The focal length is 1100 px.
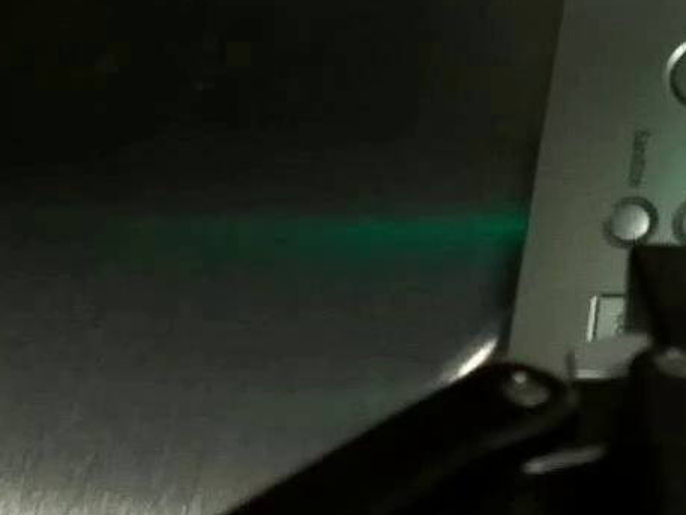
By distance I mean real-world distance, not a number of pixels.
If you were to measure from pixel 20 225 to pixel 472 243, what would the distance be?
7.14 inches

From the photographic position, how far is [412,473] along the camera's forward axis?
106 mm

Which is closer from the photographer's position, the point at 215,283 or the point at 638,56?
the point at 638,56

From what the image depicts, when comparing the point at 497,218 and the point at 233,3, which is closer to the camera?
the point at 497,218

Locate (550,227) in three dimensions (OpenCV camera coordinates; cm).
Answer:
(5.0, -0.7, 26.2)

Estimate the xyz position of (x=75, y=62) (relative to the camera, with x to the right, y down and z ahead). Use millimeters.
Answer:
(-98, -73, 422)

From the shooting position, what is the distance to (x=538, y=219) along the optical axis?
265 millimetres

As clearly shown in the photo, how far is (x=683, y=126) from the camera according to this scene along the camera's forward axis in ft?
0.840

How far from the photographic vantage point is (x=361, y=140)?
32.2 centimetres

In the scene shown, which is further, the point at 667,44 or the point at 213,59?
the point at 213,59

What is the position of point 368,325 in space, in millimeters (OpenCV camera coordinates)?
(7, 18, 292)

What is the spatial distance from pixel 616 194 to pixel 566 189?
0.042ft

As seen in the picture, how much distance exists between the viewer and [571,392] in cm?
12.6

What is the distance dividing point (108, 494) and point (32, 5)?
0.227 metres

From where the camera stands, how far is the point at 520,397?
4.64 inches

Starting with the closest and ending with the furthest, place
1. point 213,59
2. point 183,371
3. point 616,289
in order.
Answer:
point 616,289, point 183,371, point 213,59

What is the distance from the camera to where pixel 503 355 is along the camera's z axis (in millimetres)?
263

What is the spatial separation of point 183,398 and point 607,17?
15.7cm

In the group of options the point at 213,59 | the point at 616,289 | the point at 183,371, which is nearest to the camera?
the point at 616,289

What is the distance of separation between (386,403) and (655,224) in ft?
0.264

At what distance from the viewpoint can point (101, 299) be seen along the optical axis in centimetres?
35.3

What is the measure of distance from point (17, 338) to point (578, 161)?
0.643ft

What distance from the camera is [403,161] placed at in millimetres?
309
